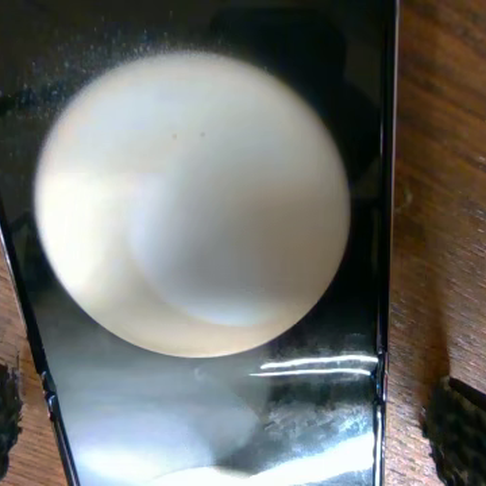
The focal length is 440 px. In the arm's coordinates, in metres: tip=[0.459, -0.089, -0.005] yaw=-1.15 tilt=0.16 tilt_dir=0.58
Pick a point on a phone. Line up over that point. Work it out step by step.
Phone: pixel (265, 413)
Where the gripper would land: (228, 377)
Gap right in the picture ≈ 0.009 m
Gap up in the picture ≈ -0.009 m
Picture right, in the arm's axes = (cos(yaw), sin(yaw)) = (cos(-1.15), sin(-1.15)) = (0.408, -0.913)
Picture up, in the arm's axes = (-sin(yaw), cos(yaw)) = (0.913, 0.408)
Move = gap right · picture right + gap up · picture up = 0.009 · (0.408, -0.913) + (-0.009) · (0.913, 0.408) = (-0.005, -0.012) m
New position = tip + move = (0.459, -0.089) + (-0.005, -0.012) = (0.454, -0.101) m
Length of the move = √((-0.005)² + (-0.012)²) = 0.013 m
Lined up to begin with (within 0.02 m)? 0.013 < 0.02, so yes
